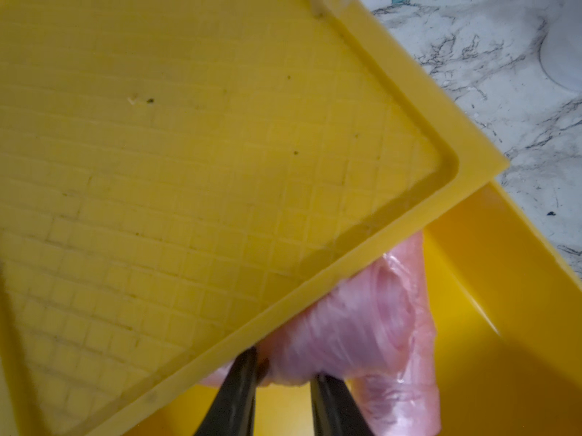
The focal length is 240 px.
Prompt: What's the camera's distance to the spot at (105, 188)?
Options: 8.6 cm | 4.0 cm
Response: 8.6 cm

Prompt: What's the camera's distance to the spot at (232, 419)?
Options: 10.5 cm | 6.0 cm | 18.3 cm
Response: 6.0 cm

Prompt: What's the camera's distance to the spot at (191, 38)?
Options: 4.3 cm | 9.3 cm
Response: 9.3 cm

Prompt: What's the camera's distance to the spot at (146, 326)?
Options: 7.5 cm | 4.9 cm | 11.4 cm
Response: 7.5 cm

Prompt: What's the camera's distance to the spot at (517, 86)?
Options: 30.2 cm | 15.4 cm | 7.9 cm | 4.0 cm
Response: 30.2 cm

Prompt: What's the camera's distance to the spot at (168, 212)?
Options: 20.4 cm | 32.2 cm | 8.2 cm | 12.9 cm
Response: 8.2 cm

